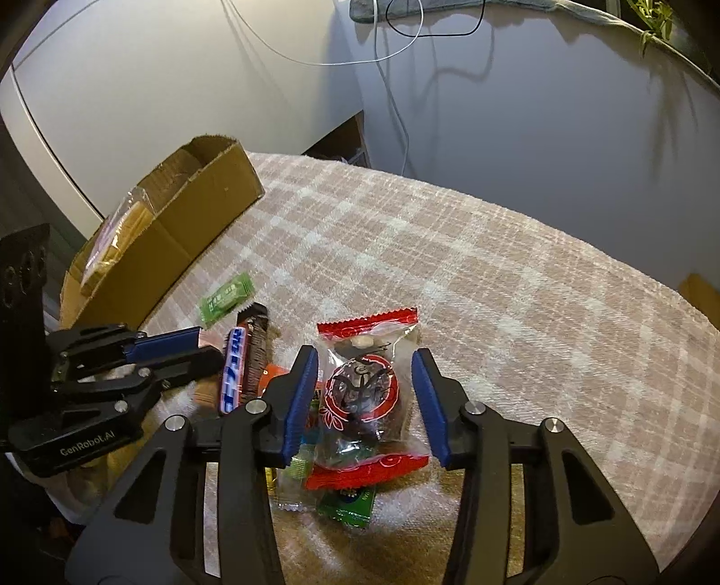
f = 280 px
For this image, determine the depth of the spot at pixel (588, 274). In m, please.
I'd estimate 0.137m.

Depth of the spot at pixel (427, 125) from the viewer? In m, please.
Estimated at 0.574m.

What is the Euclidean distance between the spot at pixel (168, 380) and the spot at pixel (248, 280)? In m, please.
My estimate is 0.097m.

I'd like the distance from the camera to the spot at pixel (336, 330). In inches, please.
Looks like 5.7in.

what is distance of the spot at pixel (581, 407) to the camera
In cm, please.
10.0cm, roughly.

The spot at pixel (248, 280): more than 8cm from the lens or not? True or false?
True

